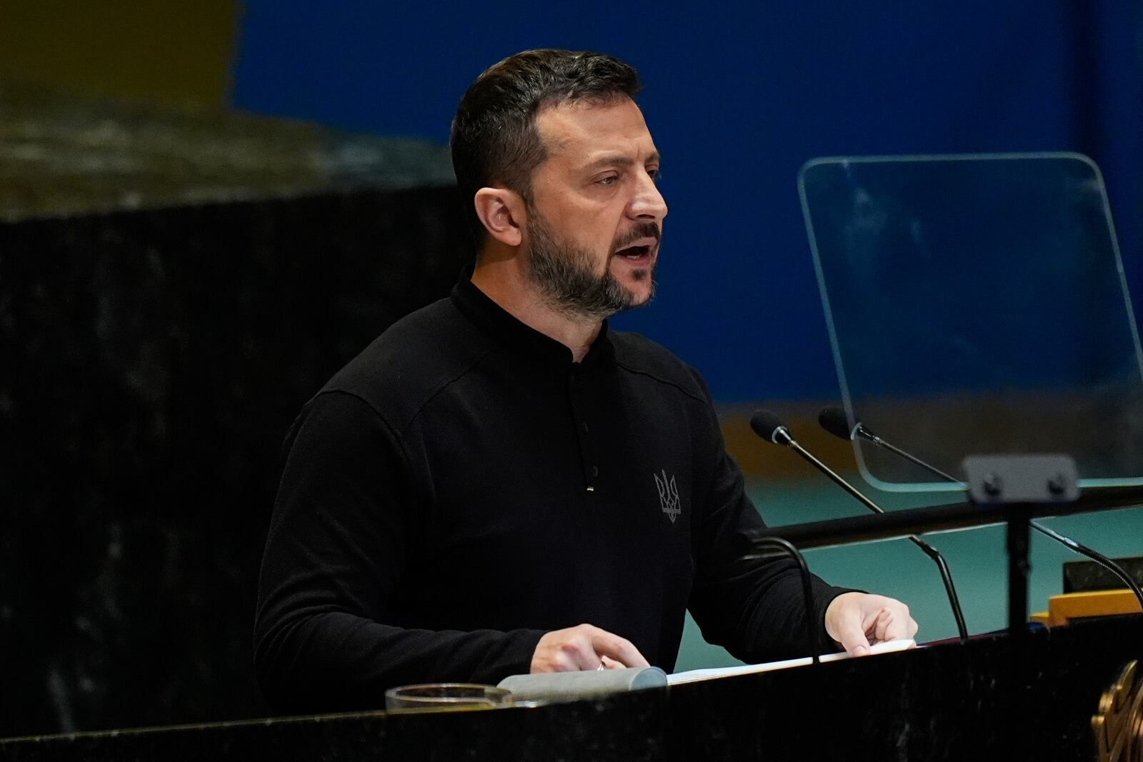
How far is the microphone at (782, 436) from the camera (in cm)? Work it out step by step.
Edge pixels: (754, 412), (967, 625)
Real size parallel to the image plane ≈ 27.3 cm
Size in the image = √((967 - 754)² + (625 - 412)²) = 301 px
Focal length ≈ 8770 px
Depth = focal length × real size / size in the image = 8770 × 27.3 / 301 = 795.4 cm
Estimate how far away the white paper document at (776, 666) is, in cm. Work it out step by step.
Edge pixels: (667, 680), (916, 644)
Real size parallel to the image plane ≈ 21.8 cm
Size in the image = √((916 - 667)² + (680 - 644)²) = 252 px
Depth = focal length × real size / size in the image = 8770 × 21.8 / 252 = 758.7 cm
